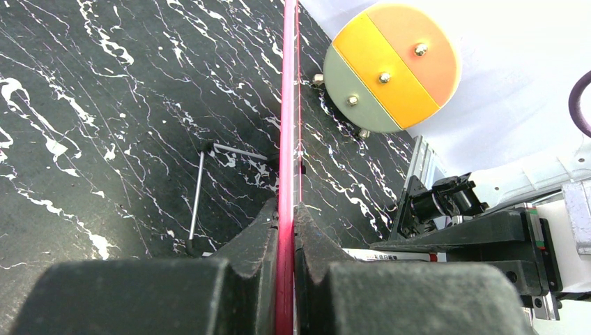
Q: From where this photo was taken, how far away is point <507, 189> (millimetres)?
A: 514 mm
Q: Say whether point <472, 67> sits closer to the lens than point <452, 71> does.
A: nope
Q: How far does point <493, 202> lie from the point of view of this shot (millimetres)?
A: 533 mm
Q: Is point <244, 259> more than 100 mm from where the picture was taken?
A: nope
